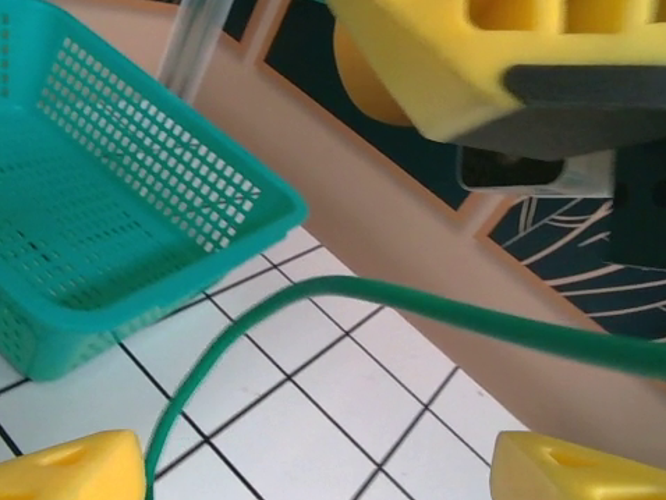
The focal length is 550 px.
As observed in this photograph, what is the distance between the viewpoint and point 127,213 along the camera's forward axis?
1.651ft

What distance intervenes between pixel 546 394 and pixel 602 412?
56mm

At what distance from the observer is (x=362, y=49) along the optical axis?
0.101 meters

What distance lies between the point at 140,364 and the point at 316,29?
0.445 metres

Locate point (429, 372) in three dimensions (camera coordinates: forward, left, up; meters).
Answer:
(0.557, -0.097, -0.123)

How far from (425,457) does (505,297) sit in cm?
22.0

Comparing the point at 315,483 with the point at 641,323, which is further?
the point at 641,323

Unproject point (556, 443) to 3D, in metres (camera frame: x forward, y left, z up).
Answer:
(0.086, -0.034, -0.030)

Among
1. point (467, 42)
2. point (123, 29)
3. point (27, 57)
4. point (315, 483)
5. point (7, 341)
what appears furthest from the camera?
point (123, 29)

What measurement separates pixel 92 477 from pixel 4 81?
22.06 inches

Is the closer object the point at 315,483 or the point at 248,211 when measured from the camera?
the point at 315,483

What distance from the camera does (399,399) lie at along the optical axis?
502 mm

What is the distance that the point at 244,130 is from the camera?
2.407ft

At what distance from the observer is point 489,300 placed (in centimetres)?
61.9

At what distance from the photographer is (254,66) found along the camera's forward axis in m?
0.704

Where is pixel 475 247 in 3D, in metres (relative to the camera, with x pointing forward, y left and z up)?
(0.614, -0.157, 0.003)

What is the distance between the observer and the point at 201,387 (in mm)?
401

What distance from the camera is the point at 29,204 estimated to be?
44.9cm

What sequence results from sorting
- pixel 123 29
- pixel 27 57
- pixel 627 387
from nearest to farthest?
pixel 27 57 < pixel 627 387 < pixel 123 29

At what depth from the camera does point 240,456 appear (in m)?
0.374

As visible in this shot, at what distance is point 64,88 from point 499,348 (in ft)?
1.742

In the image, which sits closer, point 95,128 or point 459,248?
point 95,128

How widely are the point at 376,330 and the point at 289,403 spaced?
0.524 ft
